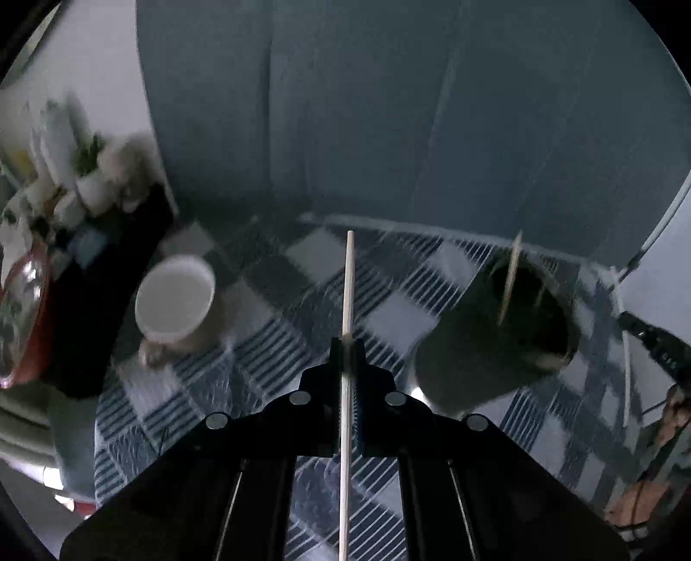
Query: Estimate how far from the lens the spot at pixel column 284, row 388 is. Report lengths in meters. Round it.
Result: 0.27 meters
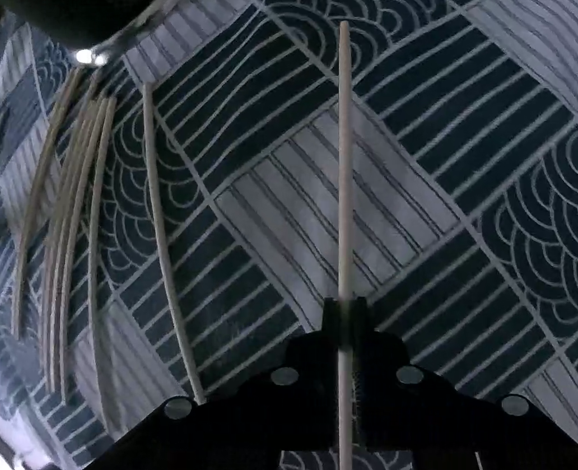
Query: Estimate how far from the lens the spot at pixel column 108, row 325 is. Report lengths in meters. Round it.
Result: 0.15 meters
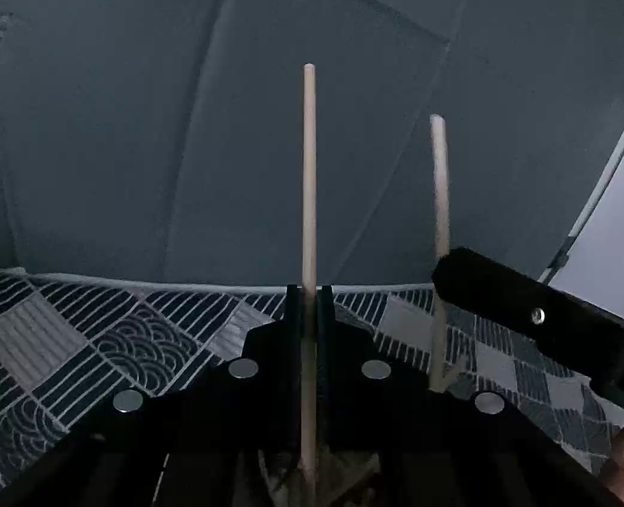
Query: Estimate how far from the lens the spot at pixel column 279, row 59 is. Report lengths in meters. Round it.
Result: 0.24 meters
